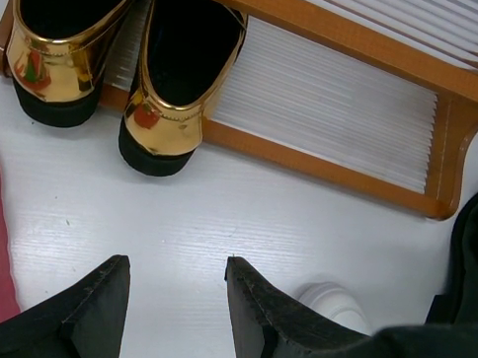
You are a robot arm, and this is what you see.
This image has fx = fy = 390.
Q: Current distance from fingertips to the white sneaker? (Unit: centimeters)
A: 26.3
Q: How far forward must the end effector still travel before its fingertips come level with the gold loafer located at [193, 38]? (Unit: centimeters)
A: 21.8
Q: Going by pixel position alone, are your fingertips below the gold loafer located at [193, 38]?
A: yes
